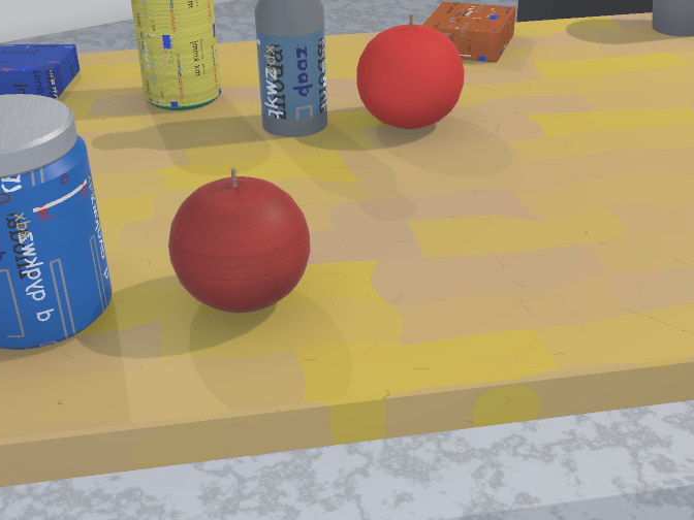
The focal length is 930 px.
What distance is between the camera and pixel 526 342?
49.2cm

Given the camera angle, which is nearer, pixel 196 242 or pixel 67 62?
pixel 196 242

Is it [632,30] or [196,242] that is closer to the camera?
[196,242]

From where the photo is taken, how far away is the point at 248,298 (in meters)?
0.49

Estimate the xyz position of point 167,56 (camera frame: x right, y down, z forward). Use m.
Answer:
(-0.145, -0.165, 0.749)

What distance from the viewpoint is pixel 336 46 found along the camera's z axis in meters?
0.91

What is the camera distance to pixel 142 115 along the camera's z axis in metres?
0.77

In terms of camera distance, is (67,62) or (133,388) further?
(67,62)

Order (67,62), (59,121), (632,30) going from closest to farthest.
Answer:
(59,121), (67,62), (632,30)

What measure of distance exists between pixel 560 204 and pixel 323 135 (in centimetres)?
20.2

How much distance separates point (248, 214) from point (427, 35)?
0.928ft

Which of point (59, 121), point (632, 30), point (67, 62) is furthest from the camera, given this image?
point (632, 30)

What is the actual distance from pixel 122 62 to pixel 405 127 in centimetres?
31.9

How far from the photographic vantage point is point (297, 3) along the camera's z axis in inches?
26.64

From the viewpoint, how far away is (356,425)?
1.520 ft

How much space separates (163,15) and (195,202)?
297 millimetres

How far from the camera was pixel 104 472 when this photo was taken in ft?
1.48

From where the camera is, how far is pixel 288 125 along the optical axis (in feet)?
2.36

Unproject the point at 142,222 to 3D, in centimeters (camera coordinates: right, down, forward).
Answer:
(-13.6, -2.5, 61.2)

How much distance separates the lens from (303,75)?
70.1 cm

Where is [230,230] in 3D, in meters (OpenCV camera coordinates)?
(-0.060, -0.015, 0.476)

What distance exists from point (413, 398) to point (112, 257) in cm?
22.4

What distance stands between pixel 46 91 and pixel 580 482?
3.658 ft
